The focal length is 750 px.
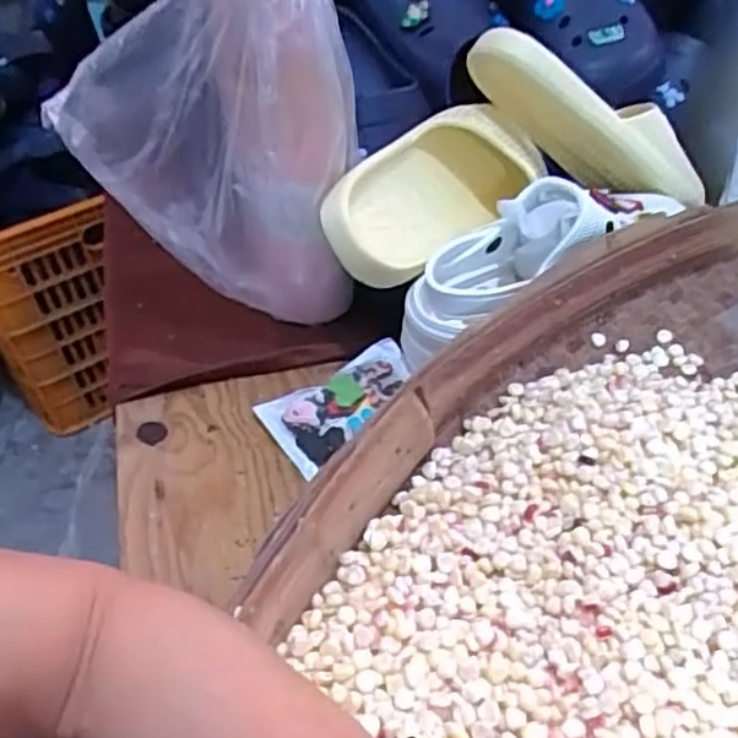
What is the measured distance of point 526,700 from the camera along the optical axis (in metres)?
0.33

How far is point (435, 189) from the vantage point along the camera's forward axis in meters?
0.55

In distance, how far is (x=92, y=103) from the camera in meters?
0.50

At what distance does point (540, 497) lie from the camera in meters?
0.41

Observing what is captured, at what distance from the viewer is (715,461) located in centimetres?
41.2

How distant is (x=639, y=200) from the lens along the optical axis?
1.871 ft

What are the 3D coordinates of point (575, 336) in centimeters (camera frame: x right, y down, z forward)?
(14.1, -2.2, 50.5)

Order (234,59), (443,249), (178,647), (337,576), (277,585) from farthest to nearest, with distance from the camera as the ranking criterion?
(443,249) → (234,59) → (337,576) → (277,585) → (178,647)

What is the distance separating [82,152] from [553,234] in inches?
12.30

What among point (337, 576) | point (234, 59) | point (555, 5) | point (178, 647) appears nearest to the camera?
point (178, 647)

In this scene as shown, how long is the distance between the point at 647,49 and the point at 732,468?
431mm

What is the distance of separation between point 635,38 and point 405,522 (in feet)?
1.65

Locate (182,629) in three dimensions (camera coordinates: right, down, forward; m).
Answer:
(-0.066, 0.092, 0.263)

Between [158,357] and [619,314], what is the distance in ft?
1.11

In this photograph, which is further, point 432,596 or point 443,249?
point 443,249

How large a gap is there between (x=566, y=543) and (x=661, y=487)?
0.208 feet

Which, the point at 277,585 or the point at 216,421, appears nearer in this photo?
the point at 277,585

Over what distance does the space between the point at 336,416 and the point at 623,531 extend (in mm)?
204

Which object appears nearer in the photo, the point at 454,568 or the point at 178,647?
the point at 178,647

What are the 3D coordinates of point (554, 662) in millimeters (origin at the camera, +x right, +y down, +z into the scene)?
(88, 140, 342)

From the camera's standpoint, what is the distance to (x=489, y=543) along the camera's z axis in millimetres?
392

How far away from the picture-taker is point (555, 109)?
0.58 m

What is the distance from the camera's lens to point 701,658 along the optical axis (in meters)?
0.33
